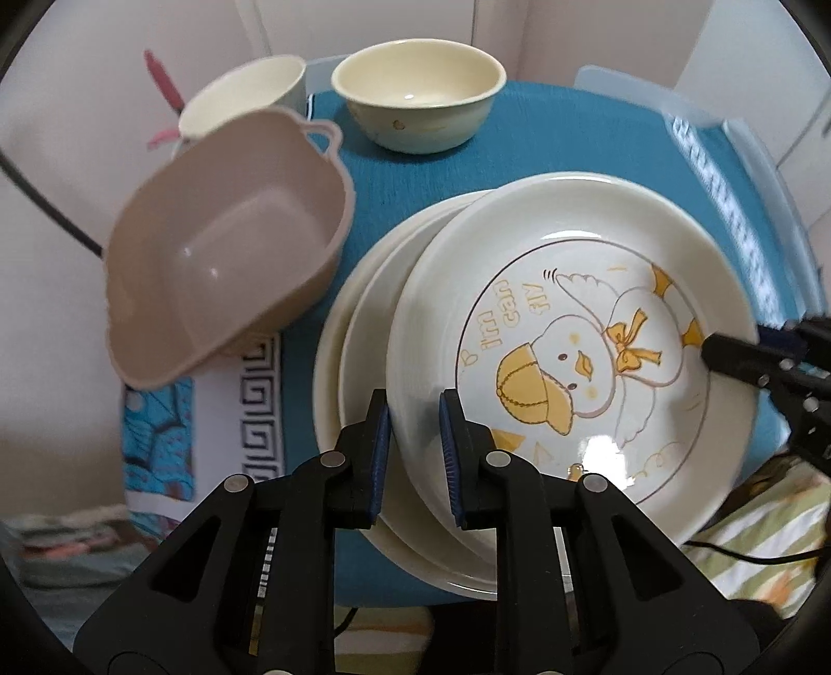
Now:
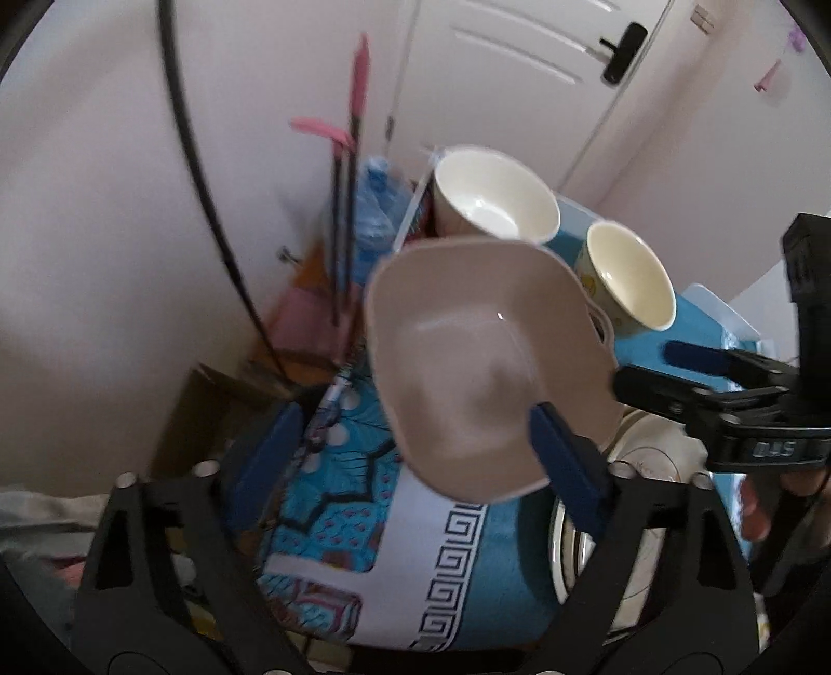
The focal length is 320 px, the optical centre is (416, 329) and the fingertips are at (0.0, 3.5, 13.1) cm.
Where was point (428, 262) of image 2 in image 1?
[163, 192]
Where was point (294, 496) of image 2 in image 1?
[129, 433]
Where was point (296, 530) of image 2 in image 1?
[139, 466]
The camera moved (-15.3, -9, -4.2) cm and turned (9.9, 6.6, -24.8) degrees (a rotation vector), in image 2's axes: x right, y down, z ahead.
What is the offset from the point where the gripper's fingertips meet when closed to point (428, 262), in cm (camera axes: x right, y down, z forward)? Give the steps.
In image 1: (163, 192)
Lens distortion: too large to triangulate
Estimated depth: about 18.8 cm
Right of the camera = (x - centre x) * depth / focal length = (428 - 416) * 18.8 / 320 = 0.7 cm
Down from the camera = (y - centre y) * depth / focal length = (262 - 329) * 18.8 / 320 = -3.9 cm
From the fingertips = (right, down, depth) - fingertips = (0.7, -3.9, 18.8) - (0.0, 3.5, 13.1) = (0.7, -7.4, 5.7) cm
Is that point where the fingertips would close? no
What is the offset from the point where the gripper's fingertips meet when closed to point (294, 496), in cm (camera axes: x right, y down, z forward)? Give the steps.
In image 1: (129, 433)
Lens distortion: too large to triangulate
Estimated depth: about 15.8 cm
Right of the camera: about -7.2 cm
Down from the camera: about 9.8 cm
From the fingertips = (right, down, depth) - fingertips = (-7.2, 9.8, 15.8) - (0.0, 3.5, 13.1) = (-7.2, 6.3, 2.7) cm
Is that point where the fingertips would close? no
